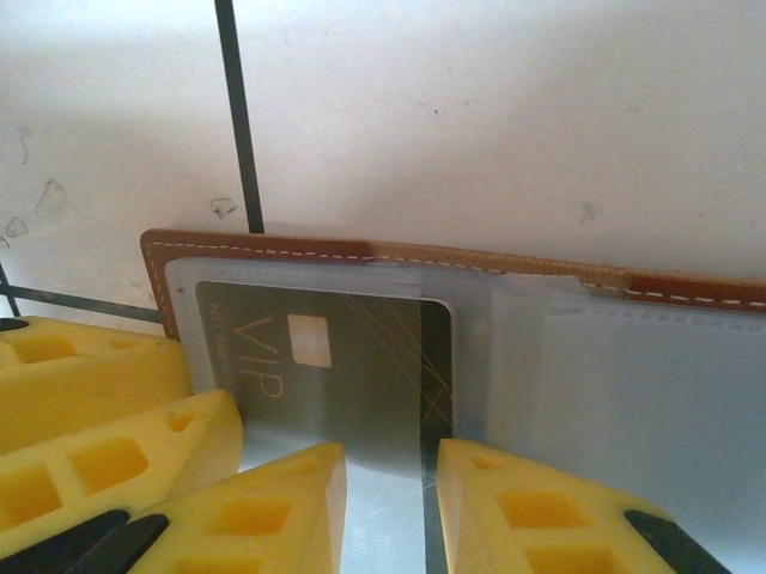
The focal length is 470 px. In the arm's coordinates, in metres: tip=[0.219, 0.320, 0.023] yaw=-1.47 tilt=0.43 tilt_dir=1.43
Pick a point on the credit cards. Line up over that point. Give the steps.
Credit cards: pixel (334, 360)
Where the gripper would land: (398, 457)
Error right in the image ≈ -0.013 m
Error up in the image ≈ 0.020 m
Image right, in the arm's axes = (cos(yaw), sin(yaw)) = (cos(-1.47), sin(-1.47)) = (0.101, -0.995)
Image up, in the arm's axes = (-sin(yaw), cos(yaw)) = (0.995, 0.101)
Move = error right × image right + error up × image up = -0.013 × (0.101, -0.995) + 0.020 × (0.995, 0.101) = (0.019, 0.015) m
Goal = tip + move = (0.219, 0.320) + (0.019, 0.015) = (0.238, 0.335) m
Distance to move = √(0.019² + 0.015²) = 0.024 m
Lined up before moving (within 0.02 m)? 0.024 ≥ 0.02, so no
